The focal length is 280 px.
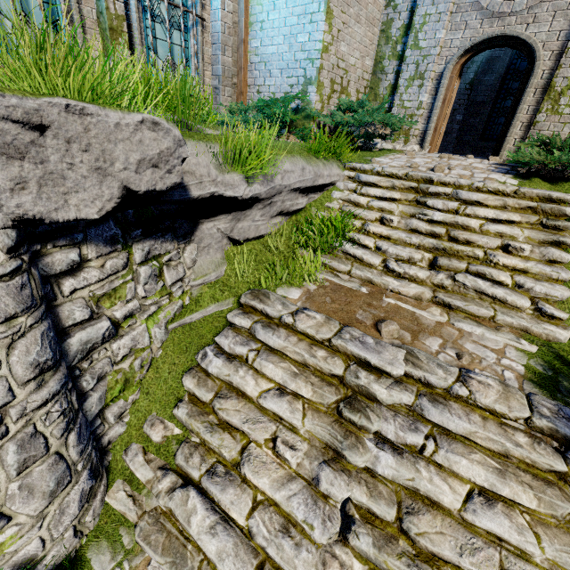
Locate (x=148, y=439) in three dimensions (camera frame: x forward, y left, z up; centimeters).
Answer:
(376, 180, -204)

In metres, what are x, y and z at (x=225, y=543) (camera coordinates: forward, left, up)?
(2.91, 0.60, -2.64)

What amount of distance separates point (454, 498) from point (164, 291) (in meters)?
4.32

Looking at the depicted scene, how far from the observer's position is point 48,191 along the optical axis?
2420 mm

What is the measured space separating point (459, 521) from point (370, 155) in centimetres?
798

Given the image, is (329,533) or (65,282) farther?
(65,282)

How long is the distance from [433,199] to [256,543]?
6160 mm

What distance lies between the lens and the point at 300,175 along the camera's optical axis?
5281 mm

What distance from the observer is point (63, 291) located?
3.01 meters

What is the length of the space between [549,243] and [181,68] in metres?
9.57

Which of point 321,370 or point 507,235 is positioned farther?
point 507,235

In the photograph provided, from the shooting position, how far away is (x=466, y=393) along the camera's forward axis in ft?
10.7

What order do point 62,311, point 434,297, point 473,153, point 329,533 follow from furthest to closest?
point 473,153 → point 434,297 → point 62,311 → point 329,533

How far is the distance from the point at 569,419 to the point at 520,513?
1.13m

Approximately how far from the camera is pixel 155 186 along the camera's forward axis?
2861 mm

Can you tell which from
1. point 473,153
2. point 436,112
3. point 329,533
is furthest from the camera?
point 473,153

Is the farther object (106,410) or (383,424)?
(106,410)

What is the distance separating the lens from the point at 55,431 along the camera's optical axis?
276 cm

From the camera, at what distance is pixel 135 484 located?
11.4 ft

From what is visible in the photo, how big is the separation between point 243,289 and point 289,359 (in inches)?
66.7

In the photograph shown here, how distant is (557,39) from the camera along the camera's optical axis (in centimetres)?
675

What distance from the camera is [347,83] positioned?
28.9ft

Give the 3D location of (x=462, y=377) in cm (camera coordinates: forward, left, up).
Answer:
(347, -216, -112)
